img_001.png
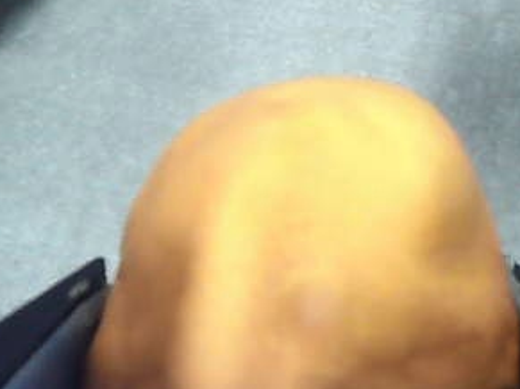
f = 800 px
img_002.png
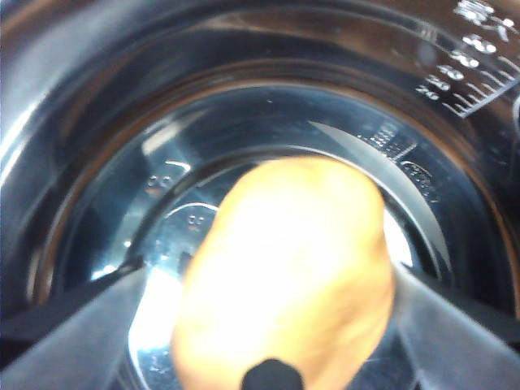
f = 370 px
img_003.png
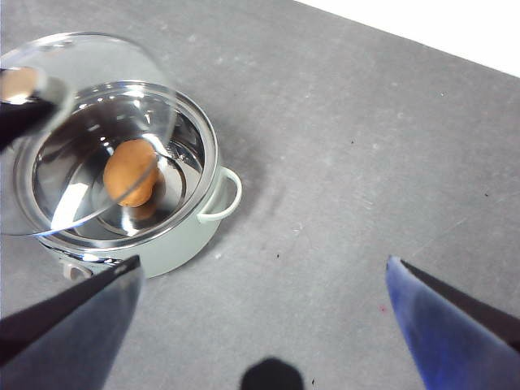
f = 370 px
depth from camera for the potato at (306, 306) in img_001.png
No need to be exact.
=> 90 millimeters.
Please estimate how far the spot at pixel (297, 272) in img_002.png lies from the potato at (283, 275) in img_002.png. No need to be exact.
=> 3 millimeters.
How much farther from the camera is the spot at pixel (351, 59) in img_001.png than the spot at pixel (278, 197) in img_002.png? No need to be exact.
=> 184 millimeters.
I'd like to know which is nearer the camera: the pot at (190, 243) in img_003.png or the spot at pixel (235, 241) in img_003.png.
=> The pot at (190, 243) in img_003.png.
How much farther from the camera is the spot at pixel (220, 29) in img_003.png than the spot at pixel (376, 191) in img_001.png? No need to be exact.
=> 630 millimeters.
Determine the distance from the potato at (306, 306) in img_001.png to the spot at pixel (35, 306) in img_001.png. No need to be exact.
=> 43 millimeters.
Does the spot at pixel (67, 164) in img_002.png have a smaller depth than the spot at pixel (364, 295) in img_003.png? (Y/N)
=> Y.
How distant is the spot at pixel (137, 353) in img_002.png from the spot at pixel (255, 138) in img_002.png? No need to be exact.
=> 100 millimeters.
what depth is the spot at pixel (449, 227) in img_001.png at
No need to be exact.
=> 99 millimeters.
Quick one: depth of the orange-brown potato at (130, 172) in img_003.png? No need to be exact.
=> 460 millimeters.
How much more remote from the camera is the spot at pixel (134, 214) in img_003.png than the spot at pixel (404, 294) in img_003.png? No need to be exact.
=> 374 millimeters.
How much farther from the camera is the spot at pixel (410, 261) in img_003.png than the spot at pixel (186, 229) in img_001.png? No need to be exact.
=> 427 millimeters.
